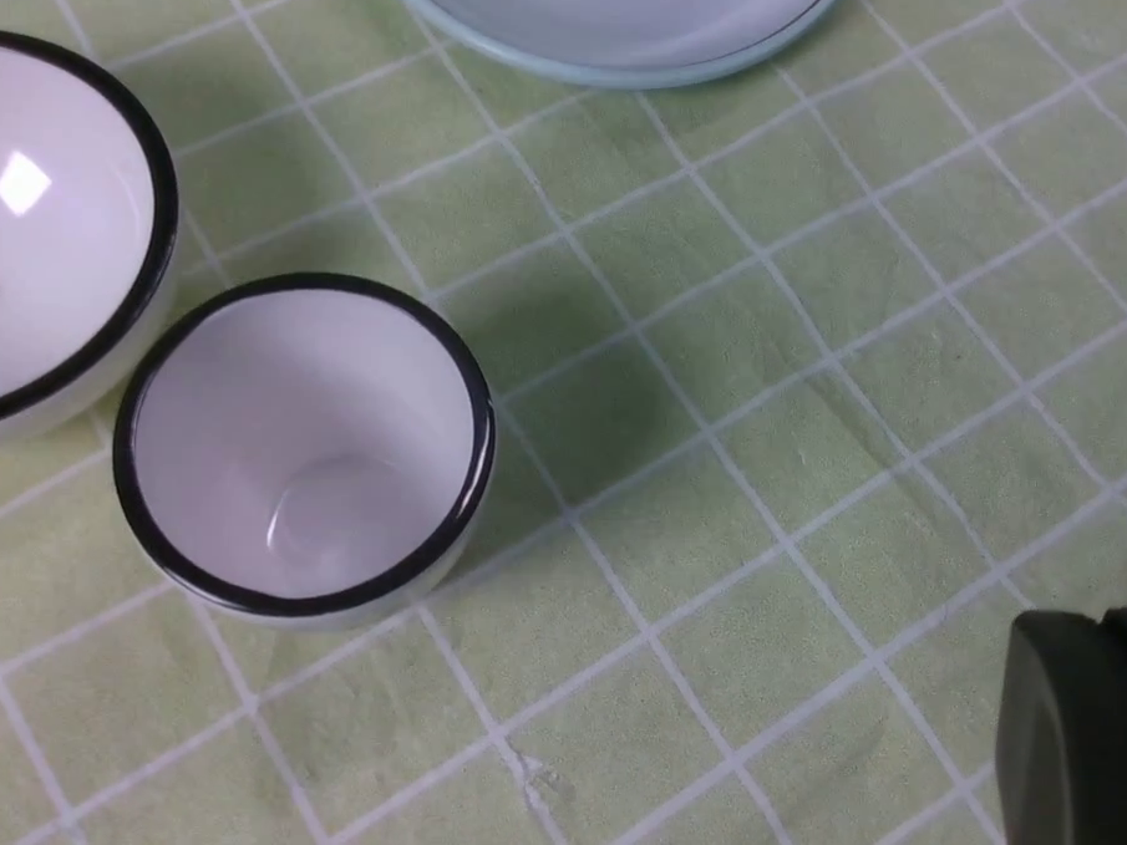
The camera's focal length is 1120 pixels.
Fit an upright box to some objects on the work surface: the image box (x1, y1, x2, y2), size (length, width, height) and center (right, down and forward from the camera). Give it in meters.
1. white bowl: [113, 273, 496, 628]; [0.076, 0.075, 0.075]; [-0.056, 0.017, 0.279] m

